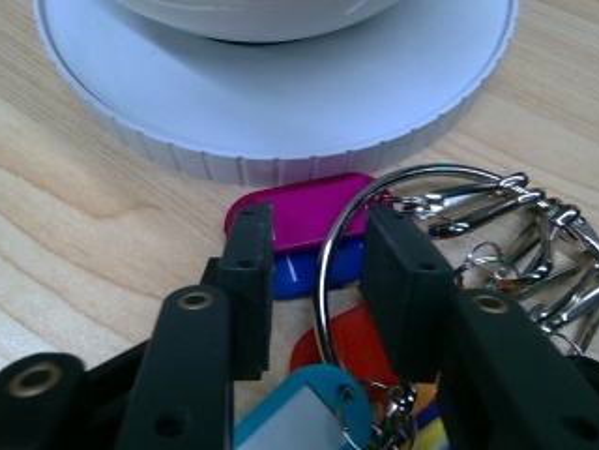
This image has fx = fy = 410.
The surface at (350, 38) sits 131mm from the camera.
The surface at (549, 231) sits 120mm from the camera.
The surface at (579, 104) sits 142mm from the camera.
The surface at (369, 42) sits 131mm from the camera.
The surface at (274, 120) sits 118mm from the camera.
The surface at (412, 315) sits 72mm from the camera.
